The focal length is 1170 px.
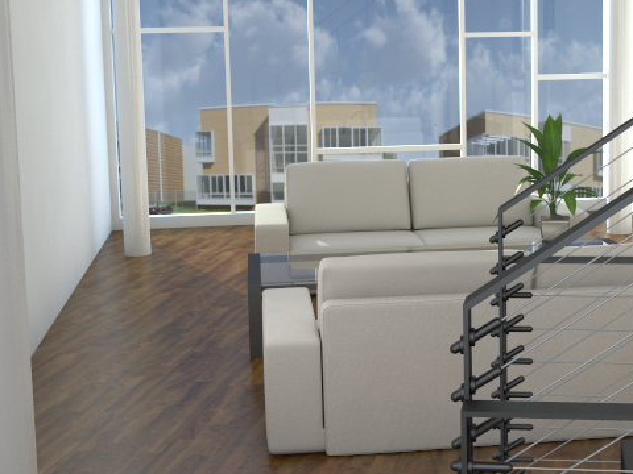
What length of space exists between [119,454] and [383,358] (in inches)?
32.6

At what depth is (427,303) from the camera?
3336mm

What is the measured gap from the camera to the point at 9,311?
8.58 ft

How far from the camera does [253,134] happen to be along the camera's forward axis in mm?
7714

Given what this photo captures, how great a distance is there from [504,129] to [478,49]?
22.6 inches

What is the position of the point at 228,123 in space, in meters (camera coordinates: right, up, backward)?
(-0.57, 0.74, -7.66)

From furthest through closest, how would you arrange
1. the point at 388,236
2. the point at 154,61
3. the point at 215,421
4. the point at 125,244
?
the point at 154,61, the point at 125,244, the point at 388,236, the point at 215,421

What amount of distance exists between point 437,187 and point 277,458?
2851 millimetres

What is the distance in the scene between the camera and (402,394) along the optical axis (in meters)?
3.37

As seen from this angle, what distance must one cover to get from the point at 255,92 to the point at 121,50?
1326mm

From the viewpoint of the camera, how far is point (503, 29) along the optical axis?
7.72 metres

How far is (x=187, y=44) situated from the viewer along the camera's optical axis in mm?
7584

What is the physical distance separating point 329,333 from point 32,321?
5.79 feet

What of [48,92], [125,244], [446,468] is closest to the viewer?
[446,468]

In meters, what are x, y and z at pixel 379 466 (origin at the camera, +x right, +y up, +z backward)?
(0.18, -0.64, -3.31)

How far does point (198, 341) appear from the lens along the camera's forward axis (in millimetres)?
4768

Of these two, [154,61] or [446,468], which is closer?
[446,468]

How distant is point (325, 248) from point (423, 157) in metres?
2.49

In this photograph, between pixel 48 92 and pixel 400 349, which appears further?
pixel 48 92

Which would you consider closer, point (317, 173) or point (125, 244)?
point (317, 173)

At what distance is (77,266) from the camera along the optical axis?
6.00 metres

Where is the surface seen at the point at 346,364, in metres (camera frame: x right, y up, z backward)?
(0.09, -0.36, -3.35)

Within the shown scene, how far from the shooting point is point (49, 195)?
5193 millimetres
